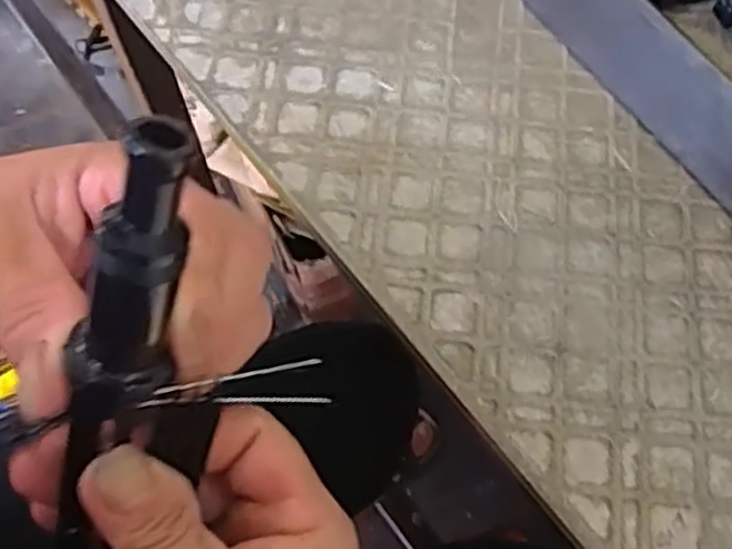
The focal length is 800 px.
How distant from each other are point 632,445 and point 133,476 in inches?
6.69

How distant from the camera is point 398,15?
0.364 metres

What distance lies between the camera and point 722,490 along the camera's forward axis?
0.270 metres

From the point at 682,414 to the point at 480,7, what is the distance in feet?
0.663

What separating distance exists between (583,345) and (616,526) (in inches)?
2.57

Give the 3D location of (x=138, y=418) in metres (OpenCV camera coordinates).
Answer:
(-0.054, 0.034, 0.195)

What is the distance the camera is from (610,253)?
12.18 inches

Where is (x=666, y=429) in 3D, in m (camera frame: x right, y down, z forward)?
(0.108, 0.055, 0.279)

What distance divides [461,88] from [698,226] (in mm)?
115

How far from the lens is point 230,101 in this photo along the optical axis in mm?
343

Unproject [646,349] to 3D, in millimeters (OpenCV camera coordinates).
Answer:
(106, 28, 292)

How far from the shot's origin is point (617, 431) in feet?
0.916

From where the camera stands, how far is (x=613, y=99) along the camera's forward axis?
1.126 feet

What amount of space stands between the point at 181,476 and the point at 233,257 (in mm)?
59

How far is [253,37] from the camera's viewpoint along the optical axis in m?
0.358

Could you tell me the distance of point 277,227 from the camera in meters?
0.952

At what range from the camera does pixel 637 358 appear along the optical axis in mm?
291
